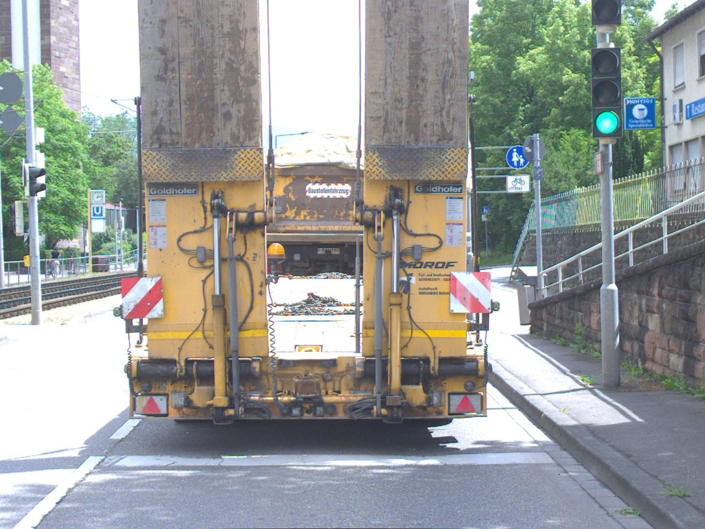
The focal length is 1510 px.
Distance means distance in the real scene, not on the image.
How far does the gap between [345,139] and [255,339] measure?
38.3 feet

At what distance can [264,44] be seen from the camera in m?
9.96

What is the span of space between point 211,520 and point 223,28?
3399 mm

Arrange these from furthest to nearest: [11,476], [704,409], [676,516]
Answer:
[704,409] → [11,476] → [676,516]

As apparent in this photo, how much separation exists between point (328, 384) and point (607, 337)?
7435 mm

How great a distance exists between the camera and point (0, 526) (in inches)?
318

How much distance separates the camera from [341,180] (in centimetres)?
2128

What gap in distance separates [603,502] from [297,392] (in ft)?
8.23

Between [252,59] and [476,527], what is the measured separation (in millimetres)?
3545

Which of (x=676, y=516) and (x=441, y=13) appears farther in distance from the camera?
(x=441, y=13)

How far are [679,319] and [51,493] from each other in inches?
266

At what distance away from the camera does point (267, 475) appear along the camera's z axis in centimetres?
984

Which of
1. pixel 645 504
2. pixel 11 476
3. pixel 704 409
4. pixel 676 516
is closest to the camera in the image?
pixel 676 516

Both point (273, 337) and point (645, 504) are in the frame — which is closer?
point (645, 504)

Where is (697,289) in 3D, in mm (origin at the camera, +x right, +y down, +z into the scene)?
(2956, 211, 12973)

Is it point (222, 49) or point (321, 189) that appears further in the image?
point (321, 189)

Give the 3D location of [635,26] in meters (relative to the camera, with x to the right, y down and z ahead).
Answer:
(12.68, -10.62, 67.85)

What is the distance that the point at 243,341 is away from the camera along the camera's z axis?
10.1 meters

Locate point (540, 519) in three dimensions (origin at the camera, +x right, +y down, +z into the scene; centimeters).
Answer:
(103, 138, 825)

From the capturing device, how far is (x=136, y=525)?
8.19 m

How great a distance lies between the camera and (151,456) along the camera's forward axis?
10656 millimetres

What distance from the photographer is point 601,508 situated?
860 centimetres

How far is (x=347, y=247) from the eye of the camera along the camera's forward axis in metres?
22.8
